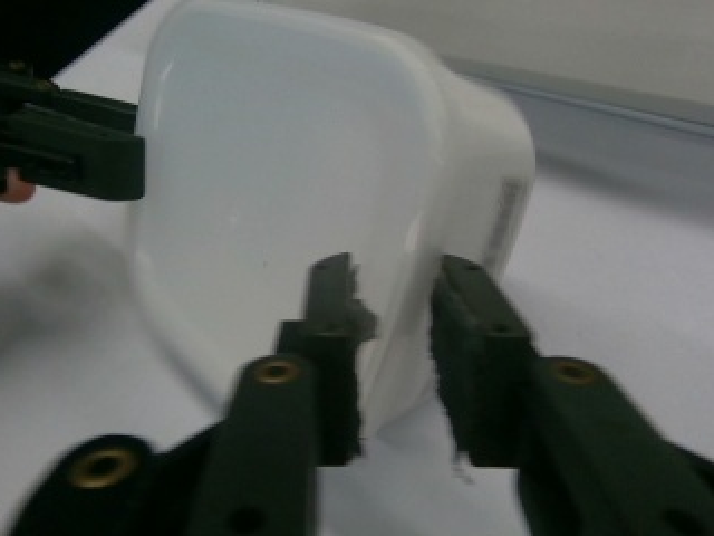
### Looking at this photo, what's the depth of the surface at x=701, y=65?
about 7.8 in

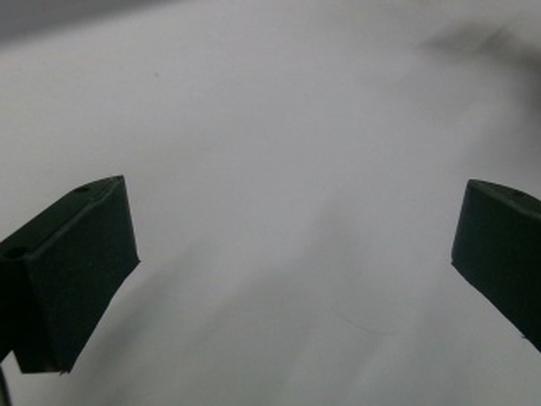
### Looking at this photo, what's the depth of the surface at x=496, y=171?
about 7.4 in

